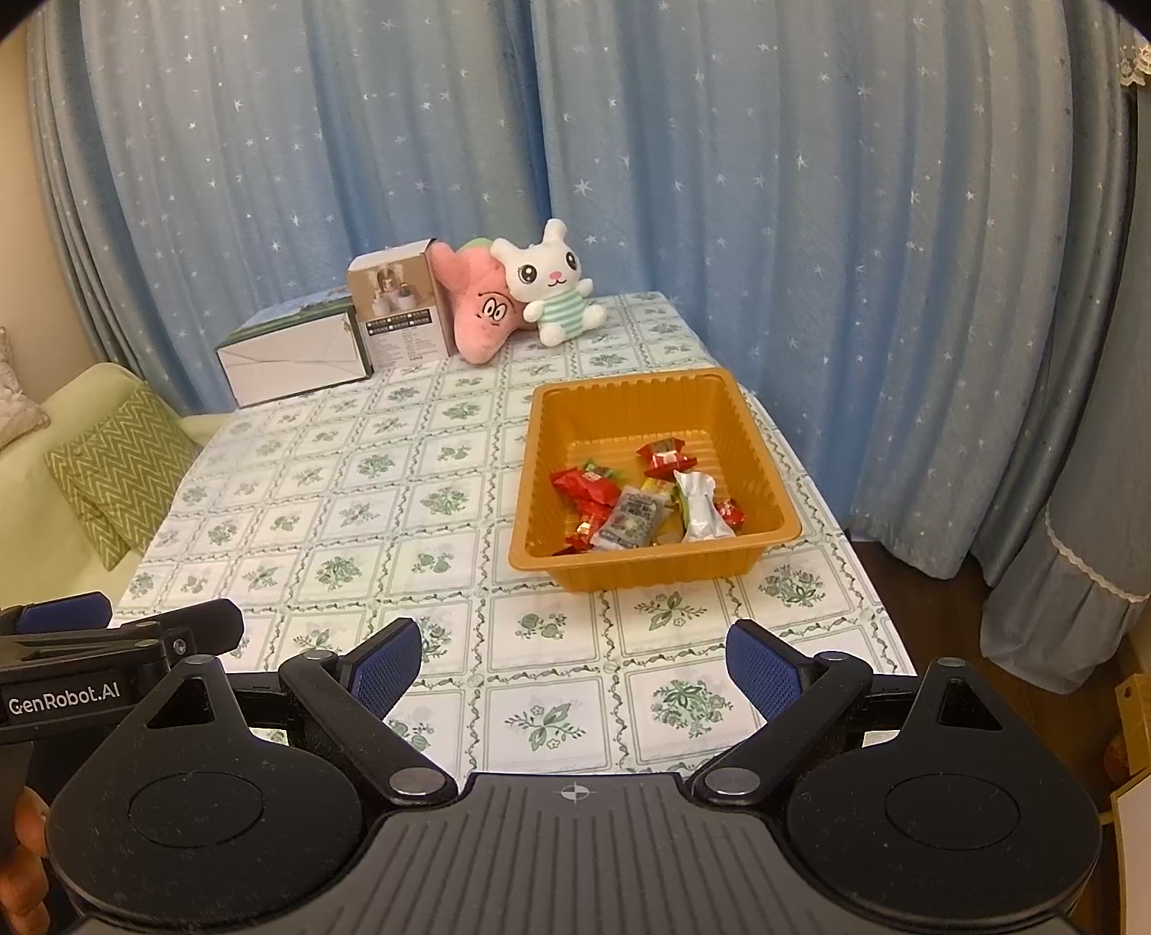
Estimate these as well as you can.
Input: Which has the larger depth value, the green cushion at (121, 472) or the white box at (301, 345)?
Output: the green cushion
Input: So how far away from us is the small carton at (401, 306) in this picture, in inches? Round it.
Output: 30 in
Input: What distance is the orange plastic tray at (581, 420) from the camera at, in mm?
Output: 581 mm
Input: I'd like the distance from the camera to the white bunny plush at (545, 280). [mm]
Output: 741 mm
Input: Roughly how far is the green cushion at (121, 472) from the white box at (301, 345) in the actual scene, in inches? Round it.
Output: 32 in
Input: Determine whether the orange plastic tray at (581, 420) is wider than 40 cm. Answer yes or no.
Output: no
